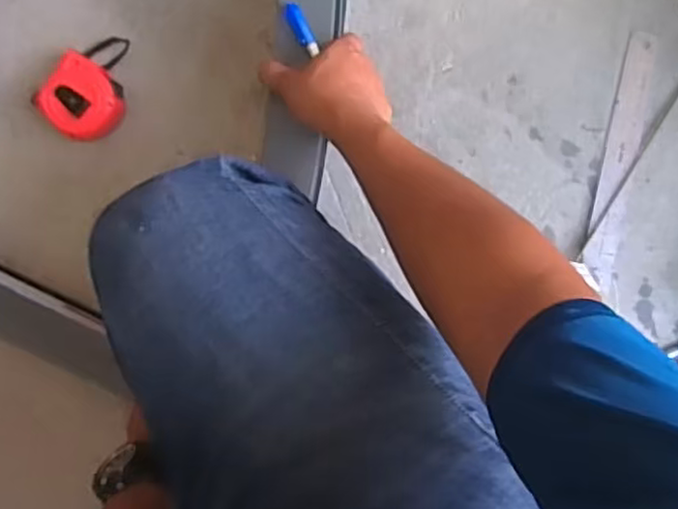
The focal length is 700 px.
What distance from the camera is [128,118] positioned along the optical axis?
2.616ft

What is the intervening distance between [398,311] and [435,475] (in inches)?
4.64

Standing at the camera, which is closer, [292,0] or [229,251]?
[229,251]

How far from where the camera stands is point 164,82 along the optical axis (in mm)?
790

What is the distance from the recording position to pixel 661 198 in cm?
72.3

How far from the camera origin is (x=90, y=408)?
0.85m

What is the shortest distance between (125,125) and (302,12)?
0.26 m

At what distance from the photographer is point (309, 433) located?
431 mm

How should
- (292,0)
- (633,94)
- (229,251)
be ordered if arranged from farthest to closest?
1. (633,94)
2. (292,0)
3. (229,251)

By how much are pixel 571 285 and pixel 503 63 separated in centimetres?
43.7

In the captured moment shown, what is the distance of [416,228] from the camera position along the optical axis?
1.483ft

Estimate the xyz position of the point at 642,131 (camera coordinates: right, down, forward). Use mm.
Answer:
(331, -135, 718)

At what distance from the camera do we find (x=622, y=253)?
28.87 inches

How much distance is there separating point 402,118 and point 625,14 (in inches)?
10.55

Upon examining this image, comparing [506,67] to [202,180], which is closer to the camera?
[202,180]

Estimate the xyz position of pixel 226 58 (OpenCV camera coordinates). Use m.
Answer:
(-0.112, -0.207, 0.779)

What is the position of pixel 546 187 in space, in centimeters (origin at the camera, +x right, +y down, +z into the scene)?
(22.9, -7.4, 73.7)

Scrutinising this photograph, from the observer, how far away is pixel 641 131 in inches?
28.27

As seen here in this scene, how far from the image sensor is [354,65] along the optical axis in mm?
615

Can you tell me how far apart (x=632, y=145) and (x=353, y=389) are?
46.8 cm

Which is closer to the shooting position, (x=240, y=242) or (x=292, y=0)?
(x=240, y=242)

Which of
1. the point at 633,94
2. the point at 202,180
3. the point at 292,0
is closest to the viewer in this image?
the point at 202,180

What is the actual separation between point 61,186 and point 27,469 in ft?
1.07
